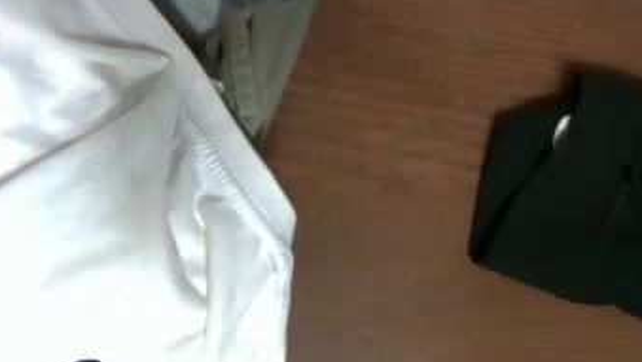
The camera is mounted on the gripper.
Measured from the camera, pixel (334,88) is 15.0 inches away.
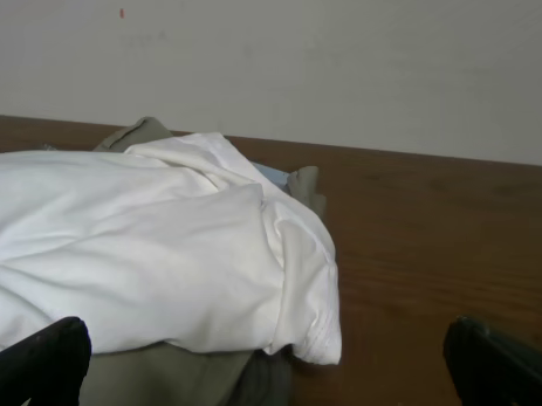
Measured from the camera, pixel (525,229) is 18.6 inches away.
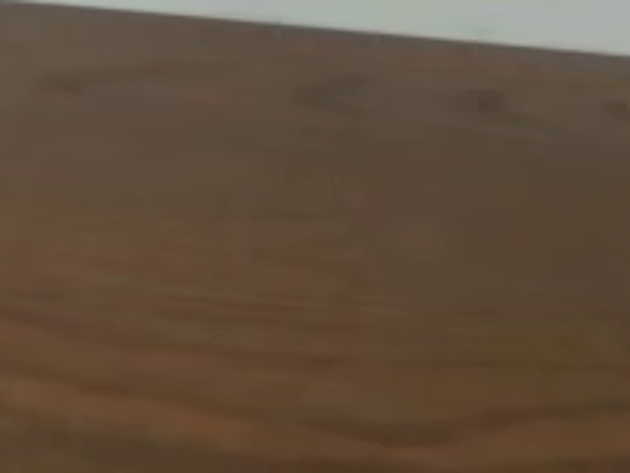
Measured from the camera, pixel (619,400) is 14.7 inches away.
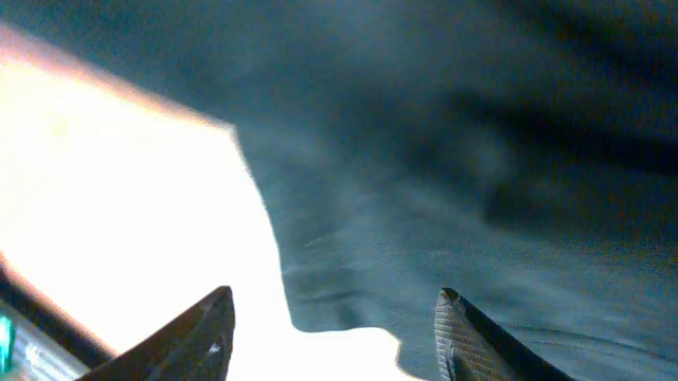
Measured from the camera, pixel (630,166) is 4.8 inches away.
